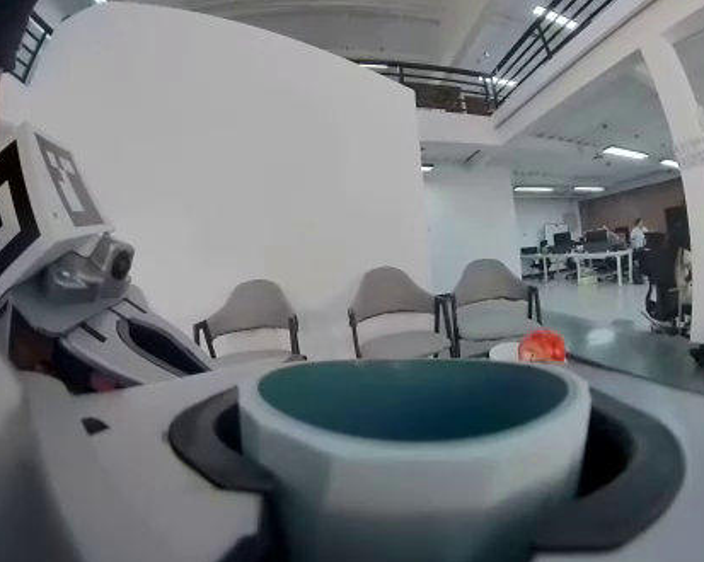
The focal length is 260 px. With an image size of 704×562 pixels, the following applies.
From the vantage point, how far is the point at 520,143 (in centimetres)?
287.9

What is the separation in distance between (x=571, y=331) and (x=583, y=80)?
2.481m

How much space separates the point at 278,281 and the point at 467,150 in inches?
133.79

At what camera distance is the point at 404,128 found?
57.68 inches

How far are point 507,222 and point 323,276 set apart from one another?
4181mm

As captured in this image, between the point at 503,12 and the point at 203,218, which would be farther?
the point at 503,12

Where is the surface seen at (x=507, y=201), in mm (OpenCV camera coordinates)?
(2910, -1462, 4138)

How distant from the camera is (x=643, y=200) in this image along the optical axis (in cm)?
289.4

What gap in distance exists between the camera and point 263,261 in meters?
1.486

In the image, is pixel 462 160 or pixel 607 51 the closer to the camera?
pixel 607 51

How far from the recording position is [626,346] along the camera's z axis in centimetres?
135.4

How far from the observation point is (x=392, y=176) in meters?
1.486

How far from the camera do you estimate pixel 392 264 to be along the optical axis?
152.9cm

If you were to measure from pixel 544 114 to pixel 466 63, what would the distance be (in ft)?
14.508

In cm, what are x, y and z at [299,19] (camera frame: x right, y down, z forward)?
(-137.3, -515.4, 371.9)

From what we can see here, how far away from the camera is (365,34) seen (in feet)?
13.581

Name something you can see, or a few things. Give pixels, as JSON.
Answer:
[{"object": "cup", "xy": [411, 472]}]

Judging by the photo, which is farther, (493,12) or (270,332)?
(493,12)
